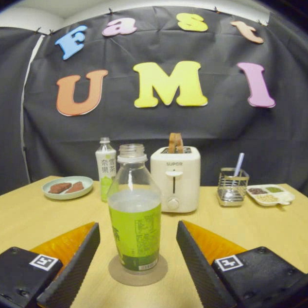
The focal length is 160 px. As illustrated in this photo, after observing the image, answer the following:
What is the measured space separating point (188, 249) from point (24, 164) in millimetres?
1091

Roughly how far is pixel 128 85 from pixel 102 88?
140 mm

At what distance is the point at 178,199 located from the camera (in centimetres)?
37.9

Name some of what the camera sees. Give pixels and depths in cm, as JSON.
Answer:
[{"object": "bottle", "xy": [135, 213], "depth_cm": 15.1}, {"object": "toaster", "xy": [175, 185], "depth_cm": 37.8}, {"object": "coaster", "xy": [137, 272], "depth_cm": 17.2}, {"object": "desk", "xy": [19, 222], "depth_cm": 25.9}]

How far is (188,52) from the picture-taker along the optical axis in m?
0.638

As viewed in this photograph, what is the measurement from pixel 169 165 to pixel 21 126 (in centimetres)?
99.4

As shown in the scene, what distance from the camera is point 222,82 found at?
626mm

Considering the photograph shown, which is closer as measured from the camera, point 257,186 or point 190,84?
point 257,186

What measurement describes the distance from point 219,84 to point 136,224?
0.753 meters

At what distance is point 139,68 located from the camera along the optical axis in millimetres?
682

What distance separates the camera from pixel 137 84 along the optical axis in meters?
0.688

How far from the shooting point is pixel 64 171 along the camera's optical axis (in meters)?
0.761

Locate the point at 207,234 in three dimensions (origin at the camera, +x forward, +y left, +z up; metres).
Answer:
(0.111, -0.048, -0.077)

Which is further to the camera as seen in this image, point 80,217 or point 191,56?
point 191,56

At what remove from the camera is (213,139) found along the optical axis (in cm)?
66.1

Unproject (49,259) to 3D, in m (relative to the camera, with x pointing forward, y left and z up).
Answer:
(0.054, 0.061, -0.072)

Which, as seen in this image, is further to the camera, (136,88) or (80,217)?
(136,88)

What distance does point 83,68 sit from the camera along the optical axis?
703 millimetres
